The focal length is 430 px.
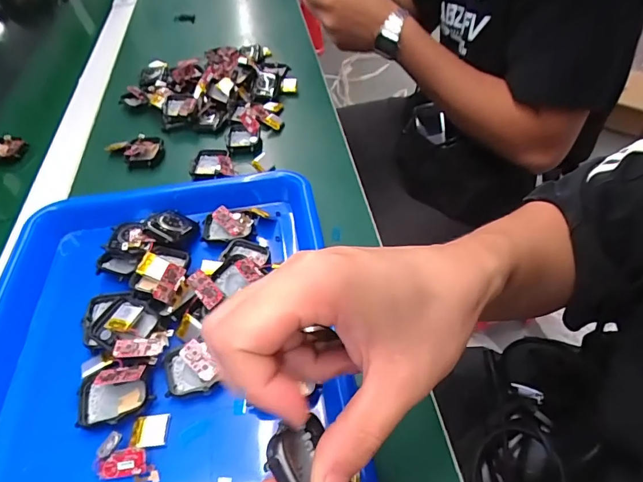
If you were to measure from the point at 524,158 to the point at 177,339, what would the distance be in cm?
44.8

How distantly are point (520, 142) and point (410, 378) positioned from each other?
1.423 ft

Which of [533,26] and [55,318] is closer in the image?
[55,318]

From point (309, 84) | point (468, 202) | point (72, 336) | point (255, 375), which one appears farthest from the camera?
point (468, 202)

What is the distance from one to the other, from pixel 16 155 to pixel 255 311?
0.483 meters

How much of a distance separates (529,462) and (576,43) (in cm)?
45.4

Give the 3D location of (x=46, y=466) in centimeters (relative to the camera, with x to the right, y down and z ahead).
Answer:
(-16.9, 13.9, 27.0)

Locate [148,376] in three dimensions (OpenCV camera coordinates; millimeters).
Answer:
(-116, 91, 292)

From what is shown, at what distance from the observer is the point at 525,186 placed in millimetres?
641

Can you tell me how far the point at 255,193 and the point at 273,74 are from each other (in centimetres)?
22.6

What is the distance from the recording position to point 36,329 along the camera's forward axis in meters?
0.333

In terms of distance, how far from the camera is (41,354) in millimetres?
317

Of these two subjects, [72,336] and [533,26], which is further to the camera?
[533,26]

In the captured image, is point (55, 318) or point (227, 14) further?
point (227, 14)

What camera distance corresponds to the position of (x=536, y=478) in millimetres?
436

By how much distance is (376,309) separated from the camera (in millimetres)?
164

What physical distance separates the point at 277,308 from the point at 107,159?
1.341 feet

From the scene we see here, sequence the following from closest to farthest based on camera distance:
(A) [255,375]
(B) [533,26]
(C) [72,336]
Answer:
(A) [255,375], (C) [72,336], (B) [533,26]

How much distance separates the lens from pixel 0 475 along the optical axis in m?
0.268

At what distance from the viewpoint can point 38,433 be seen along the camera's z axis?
0.922 ft

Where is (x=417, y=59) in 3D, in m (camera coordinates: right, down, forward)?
(0.119, -0.225, 0.524)

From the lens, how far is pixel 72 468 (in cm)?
26.9

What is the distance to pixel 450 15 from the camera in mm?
658
